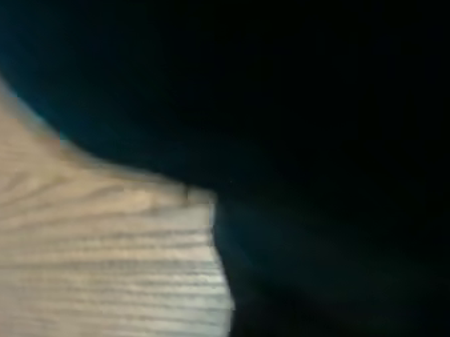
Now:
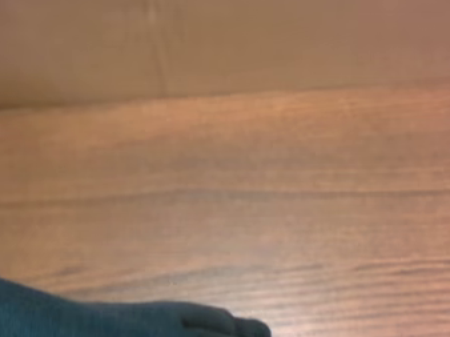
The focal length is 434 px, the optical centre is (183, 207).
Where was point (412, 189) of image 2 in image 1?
out of view
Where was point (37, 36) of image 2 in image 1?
out of view
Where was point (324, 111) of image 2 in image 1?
out of view
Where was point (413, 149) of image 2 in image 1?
out of view
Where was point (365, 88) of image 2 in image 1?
out of view
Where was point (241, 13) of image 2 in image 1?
out of view
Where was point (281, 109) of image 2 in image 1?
out of view
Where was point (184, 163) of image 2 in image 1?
out of view
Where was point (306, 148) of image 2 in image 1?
out of view
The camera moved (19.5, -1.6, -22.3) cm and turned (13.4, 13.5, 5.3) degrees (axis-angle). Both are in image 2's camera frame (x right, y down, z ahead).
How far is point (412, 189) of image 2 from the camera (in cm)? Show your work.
In image 1: out of view, so can't triangulate
Estimated depth ≈ 48.2 cm
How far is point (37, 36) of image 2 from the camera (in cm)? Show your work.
In image 1: out of view, so can't triangulate
Estimated depth ≈ 52.0 cm
